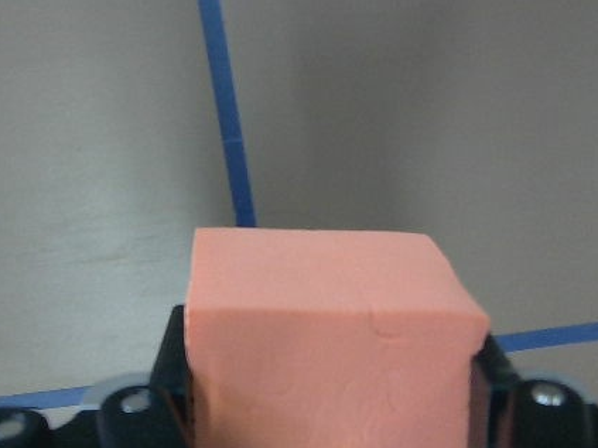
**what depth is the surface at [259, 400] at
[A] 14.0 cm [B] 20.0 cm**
[A] 14.0 cm

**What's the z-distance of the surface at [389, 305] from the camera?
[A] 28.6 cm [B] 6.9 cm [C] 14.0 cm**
[C] 14.0 cm

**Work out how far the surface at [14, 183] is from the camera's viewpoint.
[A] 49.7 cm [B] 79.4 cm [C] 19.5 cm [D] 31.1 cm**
[D] 31.1 cm

